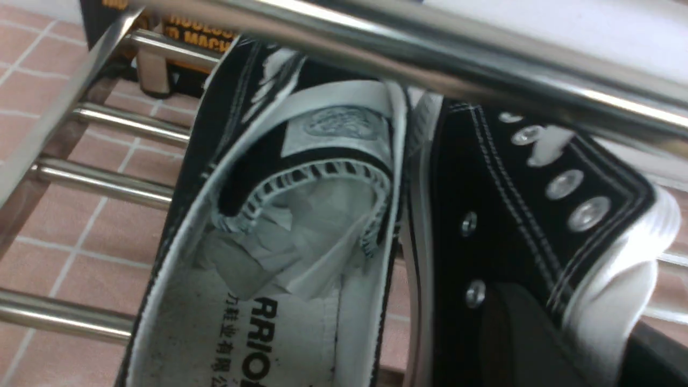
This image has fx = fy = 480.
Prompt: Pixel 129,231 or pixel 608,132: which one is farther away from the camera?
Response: Pixel 129,231.

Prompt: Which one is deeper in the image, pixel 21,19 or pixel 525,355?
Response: Pixel 21,19.

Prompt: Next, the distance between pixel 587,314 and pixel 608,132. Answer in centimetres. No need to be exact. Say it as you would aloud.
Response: Three centimetres.

